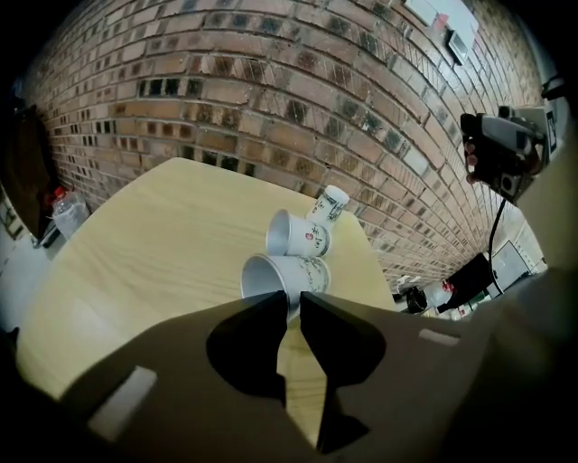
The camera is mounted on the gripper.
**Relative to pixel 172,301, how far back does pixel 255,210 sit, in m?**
0.162 meters

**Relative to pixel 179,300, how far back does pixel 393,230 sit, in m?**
0.406 meters

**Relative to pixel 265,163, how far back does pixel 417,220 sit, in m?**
0.134 meters

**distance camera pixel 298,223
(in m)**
0.177 meters

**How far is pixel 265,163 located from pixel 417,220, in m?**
0.665 meters

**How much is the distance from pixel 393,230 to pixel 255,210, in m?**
0.584 meters

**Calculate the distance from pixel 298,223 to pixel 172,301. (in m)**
0.179 meters

